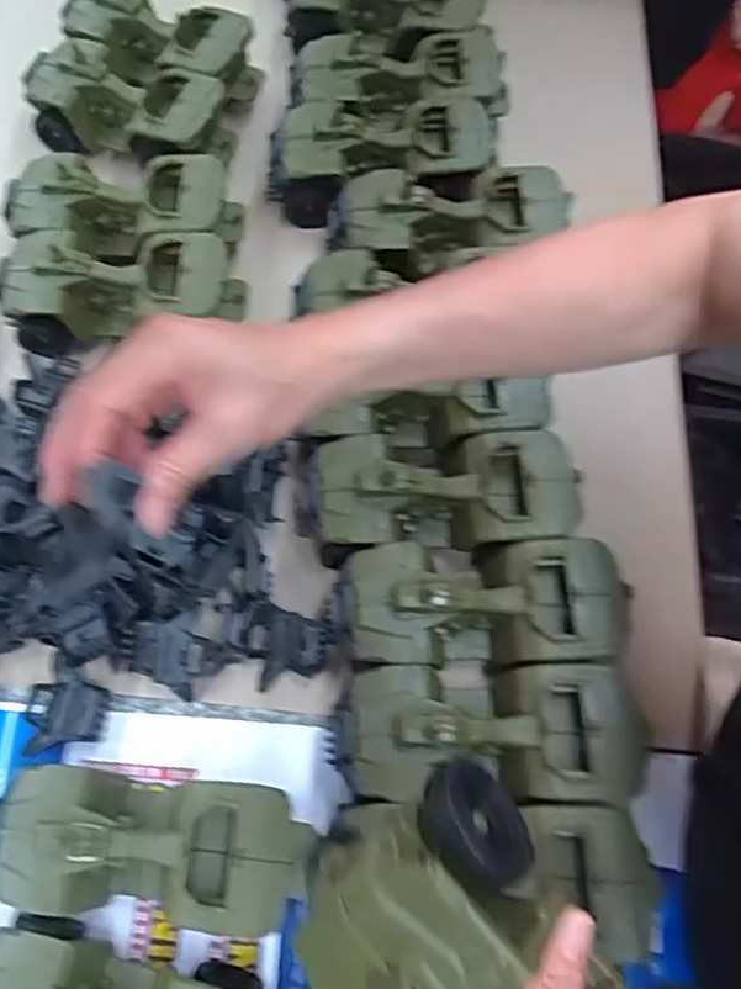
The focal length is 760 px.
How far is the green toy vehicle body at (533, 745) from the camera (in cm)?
48.2
